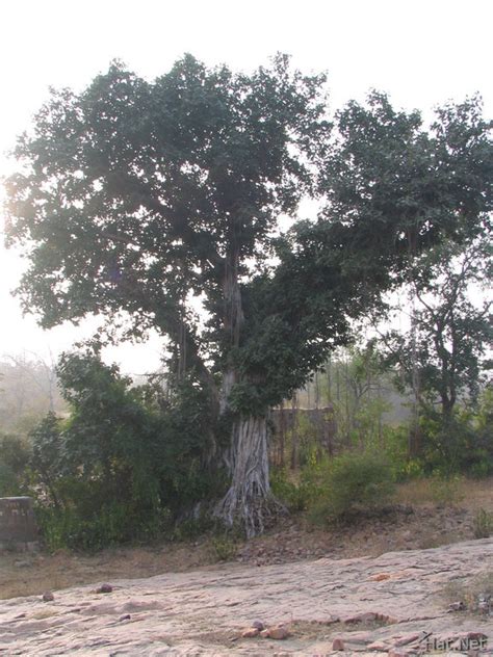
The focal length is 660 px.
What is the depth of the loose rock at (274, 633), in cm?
497.7
